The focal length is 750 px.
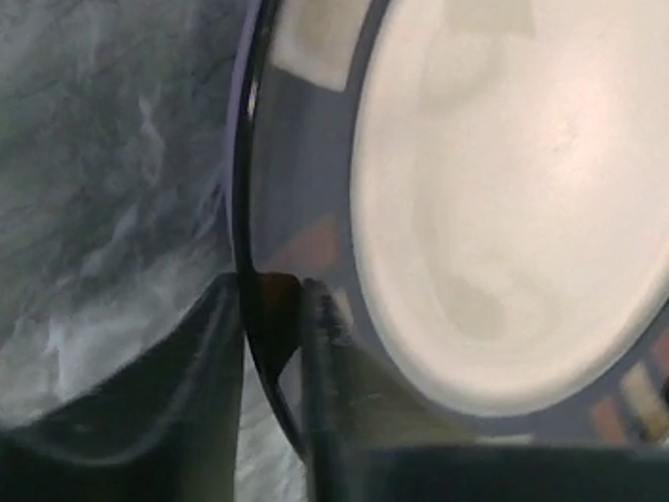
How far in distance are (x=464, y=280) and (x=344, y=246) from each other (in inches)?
1.84

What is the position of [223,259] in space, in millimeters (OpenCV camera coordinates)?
(-28, 2, 186)

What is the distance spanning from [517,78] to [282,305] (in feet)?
0.303

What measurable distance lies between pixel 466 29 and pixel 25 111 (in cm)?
10.1

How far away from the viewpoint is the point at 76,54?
0.483 feet

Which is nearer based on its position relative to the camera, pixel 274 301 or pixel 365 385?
pixel 365 385

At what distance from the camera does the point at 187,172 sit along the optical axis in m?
0.172

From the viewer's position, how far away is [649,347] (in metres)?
0.249

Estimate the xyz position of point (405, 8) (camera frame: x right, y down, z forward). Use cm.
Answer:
(1.5, -5.2, 15.8)

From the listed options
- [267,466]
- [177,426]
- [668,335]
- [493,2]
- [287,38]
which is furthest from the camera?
[668,335]

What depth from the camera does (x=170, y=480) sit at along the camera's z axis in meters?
0.069

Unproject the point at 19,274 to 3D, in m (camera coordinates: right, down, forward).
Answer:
(-0.066, 0.005, 0.155)

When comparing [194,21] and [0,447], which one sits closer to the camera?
[0,447]

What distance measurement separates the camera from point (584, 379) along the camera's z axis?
0.237 meters

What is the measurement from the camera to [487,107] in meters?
0.188

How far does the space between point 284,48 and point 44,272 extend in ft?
0.238

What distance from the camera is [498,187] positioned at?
198 mm

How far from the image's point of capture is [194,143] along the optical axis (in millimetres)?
170

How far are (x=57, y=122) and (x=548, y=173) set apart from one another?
0.428ft

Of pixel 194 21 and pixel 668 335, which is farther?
pixel 668 335

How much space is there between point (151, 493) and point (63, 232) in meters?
0.109

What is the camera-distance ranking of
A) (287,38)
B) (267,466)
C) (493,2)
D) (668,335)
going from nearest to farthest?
(287,38) → (493,2) → (267,466) → (668,335)

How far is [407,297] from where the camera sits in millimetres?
187
